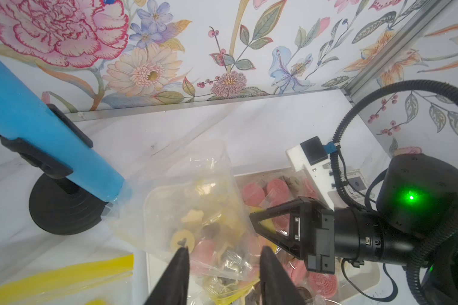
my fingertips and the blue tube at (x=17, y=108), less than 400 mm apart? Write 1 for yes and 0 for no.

1

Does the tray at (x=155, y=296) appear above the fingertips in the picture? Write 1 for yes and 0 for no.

0

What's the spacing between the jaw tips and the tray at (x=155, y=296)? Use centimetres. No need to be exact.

4

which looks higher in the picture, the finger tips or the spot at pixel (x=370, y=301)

the finger tips

